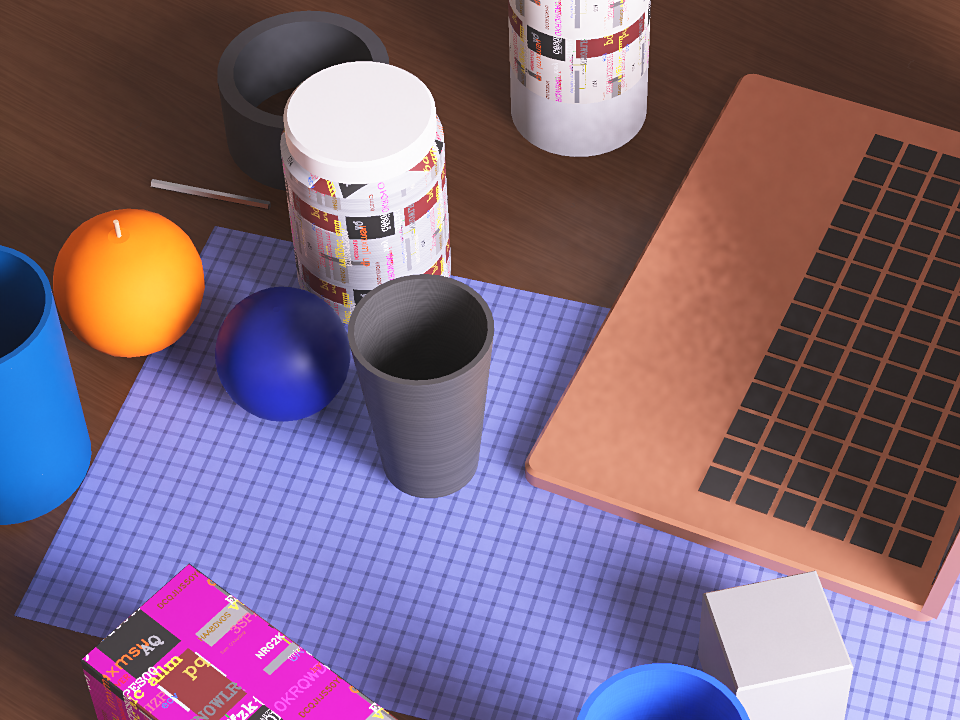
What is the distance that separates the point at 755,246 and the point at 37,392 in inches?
15.07

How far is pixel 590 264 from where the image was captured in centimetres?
122.2

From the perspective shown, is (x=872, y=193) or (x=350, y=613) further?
(x=872, y=193)

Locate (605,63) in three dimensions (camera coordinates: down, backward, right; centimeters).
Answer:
(-15.7, -122.3, 6.6)

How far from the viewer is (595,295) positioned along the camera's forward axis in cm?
120.8

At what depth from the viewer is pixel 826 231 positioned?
1215mm

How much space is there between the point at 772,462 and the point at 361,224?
0.23 m

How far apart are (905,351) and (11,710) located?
46.9 cm

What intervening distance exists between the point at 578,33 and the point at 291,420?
0.834 ft

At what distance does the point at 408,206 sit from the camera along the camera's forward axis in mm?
1132

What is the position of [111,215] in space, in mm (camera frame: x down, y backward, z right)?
(-72, -1162, -185)

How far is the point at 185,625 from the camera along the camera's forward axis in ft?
3.28

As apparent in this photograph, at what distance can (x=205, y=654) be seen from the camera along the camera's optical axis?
99.1 centimetres

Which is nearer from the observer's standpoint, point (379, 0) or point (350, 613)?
point (350, 613)

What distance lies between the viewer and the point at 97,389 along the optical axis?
117.7 cm

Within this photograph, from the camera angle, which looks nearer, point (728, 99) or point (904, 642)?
point (904, 642)

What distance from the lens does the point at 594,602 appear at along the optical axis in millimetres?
1084
